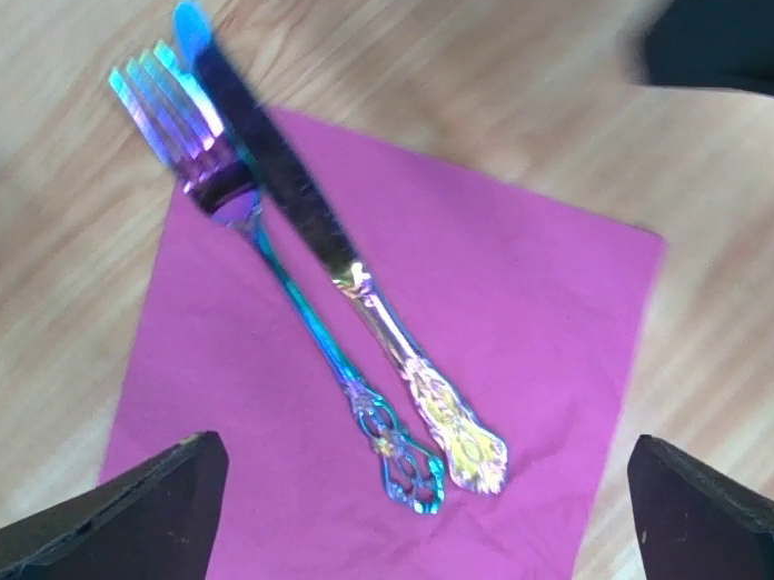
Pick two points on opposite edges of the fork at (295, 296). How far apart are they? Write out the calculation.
True span ≈ 21.4 cm
Opposite edges: (136, 58), (438, 510)
Span in the image = √((438 − 136)² + (510 − 58)²) = 544 px
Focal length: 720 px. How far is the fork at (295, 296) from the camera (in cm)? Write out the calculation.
Distance = focal length × true span / span in the image = 720 × 21.4 / 544 = 28.3 cm
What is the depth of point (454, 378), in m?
0.302
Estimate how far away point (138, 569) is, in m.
0.106
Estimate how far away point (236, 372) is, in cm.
28.6
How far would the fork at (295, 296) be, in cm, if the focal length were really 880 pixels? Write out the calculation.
Distance = focal length × true span / span in the image = 880 × 21.4 / 544 = 34.6 cm
